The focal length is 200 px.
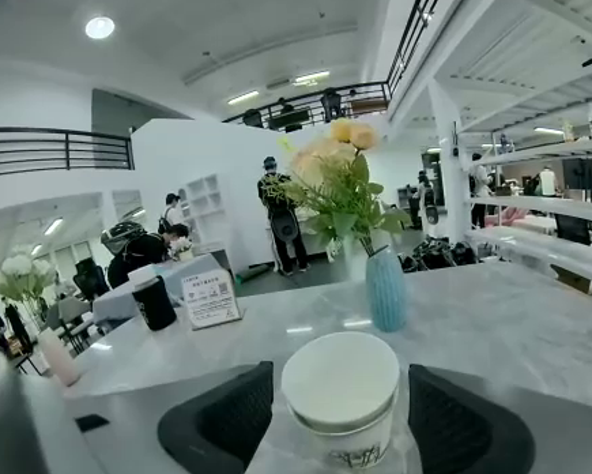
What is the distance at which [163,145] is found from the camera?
359.9 centimetres

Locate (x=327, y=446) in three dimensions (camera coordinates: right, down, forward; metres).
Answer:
(0.013, 0.124, 0.085)

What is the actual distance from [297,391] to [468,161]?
3.044m

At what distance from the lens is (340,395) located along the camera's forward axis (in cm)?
8.7

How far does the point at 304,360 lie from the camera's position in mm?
122

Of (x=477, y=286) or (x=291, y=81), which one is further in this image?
(x=291, y=81)

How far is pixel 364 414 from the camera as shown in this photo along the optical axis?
0.072 meters

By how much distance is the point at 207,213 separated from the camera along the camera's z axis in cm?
366.5

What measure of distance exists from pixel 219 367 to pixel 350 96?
565.2cm

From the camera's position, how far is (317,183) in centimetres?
23.1

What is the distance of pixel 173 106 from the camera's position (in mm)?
5005

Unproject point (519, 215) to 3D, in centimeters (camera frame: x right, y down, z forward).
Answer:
(326.5, -45.7, 199.1)

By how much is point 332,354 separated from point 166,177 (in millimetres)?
4458

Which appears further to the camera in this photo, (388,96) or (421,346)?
(388,96)

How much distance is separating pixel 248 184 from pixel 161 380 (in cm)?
354.8

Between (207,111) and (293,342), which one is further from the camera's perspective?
(207,111)

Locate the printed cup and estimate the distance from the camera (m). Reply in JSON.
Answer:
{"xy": [340, 397], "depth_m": 0.086}

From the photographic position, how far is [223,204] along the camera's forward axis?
11.899ft
